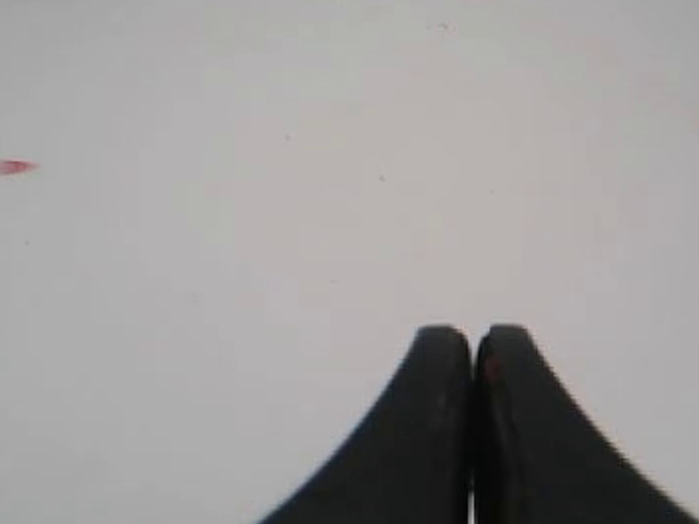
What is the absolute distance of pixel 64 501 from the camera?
34.8 centimetres

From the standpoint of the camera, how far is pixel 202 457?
0.358 meters

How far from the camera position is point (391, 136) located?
0.516 meters

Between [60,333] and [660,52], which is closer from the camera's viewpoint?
[60,333]

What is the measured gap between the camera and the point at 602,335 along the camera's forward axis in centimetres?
39.6

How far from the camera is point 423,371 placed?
10.4 cm

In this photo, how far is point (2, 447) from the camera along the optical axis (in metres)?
0.366

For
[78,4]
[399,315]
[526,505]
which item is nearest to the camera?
[526,505]

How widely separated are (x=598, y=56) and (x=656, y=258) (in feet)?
0.639

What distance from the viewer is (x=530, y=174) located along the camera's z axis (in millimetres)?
486

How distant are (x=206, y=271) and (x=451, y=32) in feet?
0.853

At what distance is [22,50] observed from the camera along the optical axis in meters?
0.597

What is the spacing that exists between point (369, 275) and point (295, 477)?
0.107 meters

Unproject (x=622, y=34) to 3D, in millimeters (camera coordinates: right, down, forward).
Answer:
(174, -145, 606)

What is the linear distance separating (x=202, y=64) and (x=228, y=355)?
241 mm

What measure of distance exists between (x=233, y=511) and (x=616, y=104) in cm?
32.1

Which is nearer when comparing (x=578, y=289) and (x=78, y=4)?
(x=578, y=289)

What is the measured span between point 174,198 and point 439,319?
14.9 centimetres

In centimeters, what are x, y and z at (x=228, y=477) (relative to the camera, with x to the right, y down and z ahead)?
(-4.1, 7.3, 35.1)

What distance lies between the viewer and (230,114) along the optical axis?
21.05 inches

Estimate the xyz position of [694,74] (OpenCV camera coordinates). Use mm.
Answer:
(205, -111, 563)

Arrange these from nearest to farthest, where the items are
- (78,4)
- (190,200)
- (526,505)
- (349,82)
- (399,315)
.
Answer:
1. (526,505)
2. (399,315)
3. (190,200)
4. (349,82)
5. (78,4)

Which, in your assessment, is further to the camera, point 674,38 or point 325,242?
point 674,38
